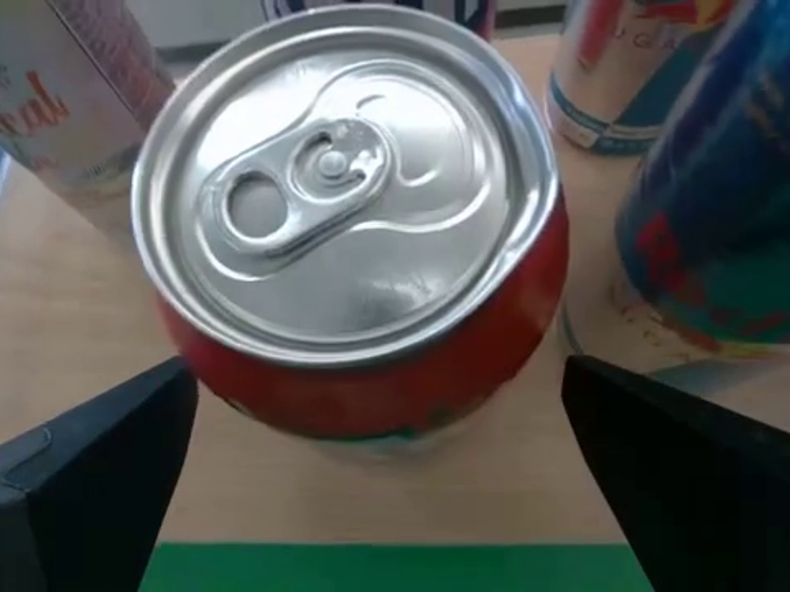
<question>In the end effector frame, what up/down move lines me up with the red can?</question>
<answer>3.7 cm up</answer>
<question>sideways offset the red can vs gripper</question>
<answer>0.9 cm to the left</answer>
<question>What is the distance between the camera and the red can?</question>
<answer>~7.7 cm</answer>
